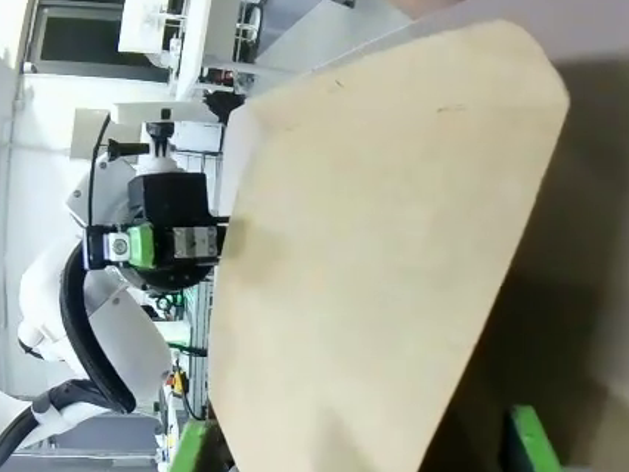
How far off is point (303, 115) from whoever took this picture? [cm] about 26.8 centimetres
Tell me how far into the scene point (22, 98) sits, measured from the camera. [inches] about 205.2 inches
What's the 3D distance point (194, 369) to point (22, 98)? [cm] about 467.7 centimetres
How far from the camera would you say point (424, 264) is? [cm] about 14.6 centimetres
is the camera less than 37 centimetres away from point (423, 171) yes
